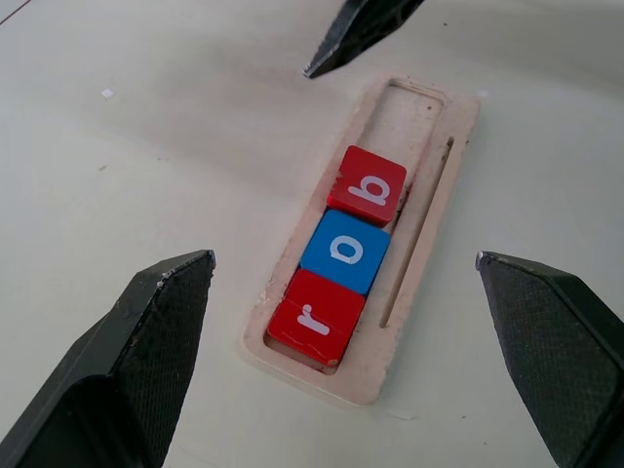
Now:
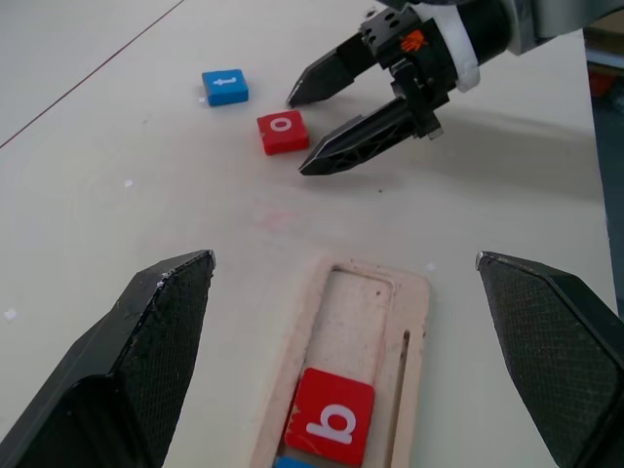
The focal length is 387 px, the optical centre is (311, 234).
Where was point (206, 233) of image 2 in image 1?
[274, 44]
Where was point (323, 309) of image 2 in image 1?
[375, 114]
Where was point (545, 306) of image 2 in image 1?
on the gripper
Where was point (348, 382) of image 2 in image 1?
[391, 164]
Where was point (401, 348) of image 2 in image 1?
[442, 150]
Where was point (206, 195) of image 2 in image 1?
[276, 11]
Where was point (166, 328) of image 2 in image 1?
on the gripper
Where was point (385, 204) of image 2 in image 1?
[448, 34]
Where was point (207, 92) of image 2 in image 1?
out of view
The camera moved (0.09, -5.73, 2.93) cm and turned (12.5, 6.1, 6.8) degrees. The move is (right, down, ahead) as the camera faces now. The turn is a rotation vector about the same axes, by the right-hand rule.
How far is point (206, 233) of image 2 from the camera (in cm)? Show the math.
Match in image 1: (274, 44)
Lens distortion: small
With the camera's turn undone = (274, 44) rotated by (-12.5, -6.1, -6.8) degrees = (220, 145)
Parallax in y = 145 − 233 = -88 px
Pixels from centre = 145 − 234 = -89 px
Depth = (focal length × move down − pixels from centre × move ahead) / parallax = (387 × (-5.73) − (-89) × 2.93) / (-88) = (-2217.51 − (-260.77)) / (-88) = -1956.74 / (-88) = 22.2 cm
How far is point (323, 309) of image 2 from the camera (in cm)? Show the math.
Match in image 1: (375, 114)
Lens distortion: small
With the camera's turn undone = (375, 114) rotated by (-12.5, -6.1, -6.8) degrees = (322, 199)
Parallax in y = 199 − 309 = -110 px
Pixels from centre = 199 − 234 = -35 px
Depth = (focal length × move down − pixels from centre × move ahead) / parallax = (387 × (-5.73) − (-35) × 2.93) / (-110) = (-2217.51 − (-102.55)) / (-110) = -2114.96 / (-110) = 19.2 cm
